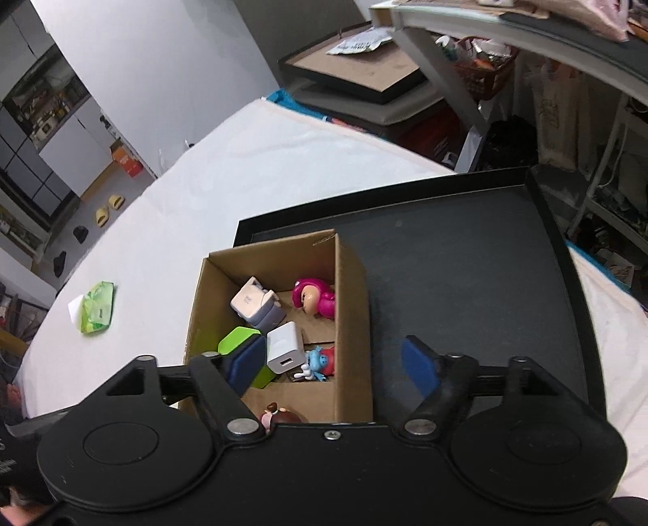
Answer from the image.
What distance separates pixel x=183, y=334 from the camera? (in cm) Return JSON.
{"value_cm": 38.1}

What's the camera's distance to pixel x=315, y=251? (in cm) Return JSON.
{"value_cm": 28.8}

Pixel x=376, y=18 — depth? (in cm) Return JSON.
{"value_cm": 29.4}

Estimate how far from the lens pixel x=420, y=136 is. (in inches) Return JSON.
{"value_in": 26.0}

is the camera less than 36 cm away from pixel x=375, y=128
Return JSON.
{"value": false}

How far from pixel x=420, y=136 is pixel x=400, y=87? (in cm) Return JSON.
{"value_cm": 15.3}

